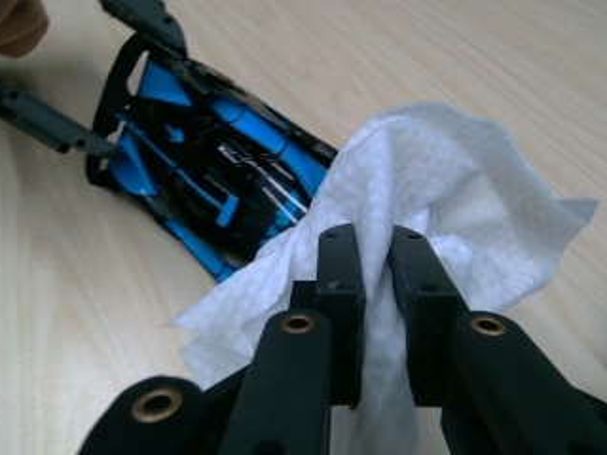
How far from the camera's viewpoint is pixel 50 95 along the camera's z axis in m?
0.249

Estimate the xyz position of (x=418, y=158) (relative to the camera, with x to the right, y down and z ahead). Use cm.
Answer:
(2.8, -1.7, 10.0)

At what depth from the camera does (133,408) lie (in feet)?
0.180

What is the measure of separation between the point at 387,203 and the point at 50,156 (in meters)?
0.199

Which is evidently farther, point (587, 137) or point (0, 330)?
point (587, 137)

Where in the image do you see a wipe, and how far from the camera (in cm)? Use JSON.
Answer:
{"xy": [439, 200], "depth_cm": 10.9}

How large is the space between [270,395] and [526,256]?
0.280 feet

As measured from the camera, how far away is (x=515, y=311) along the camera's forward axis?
0.557 ft

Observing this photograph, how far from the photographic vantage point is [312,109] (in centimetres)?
24.9

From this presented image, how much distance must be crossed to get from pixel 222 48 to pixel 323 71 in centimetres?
7.3

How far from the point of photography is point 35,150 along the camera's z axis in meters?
0.221

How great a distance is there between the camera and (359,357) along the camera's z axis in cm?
7.4

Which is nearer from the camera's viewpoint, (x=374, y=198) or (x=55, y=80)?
(x=374, y=198)

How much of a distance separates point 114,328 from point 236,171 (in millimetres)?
77

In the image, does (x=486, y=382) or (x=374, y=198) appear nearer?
(x=486, y=382)

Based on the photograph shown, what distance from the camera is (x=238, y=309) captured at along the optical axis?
98mm

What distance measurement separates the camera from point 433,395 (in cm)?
7.3

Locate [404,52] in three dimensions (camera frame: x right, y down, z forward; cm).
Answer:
(7.3, -12.6, 29.1)
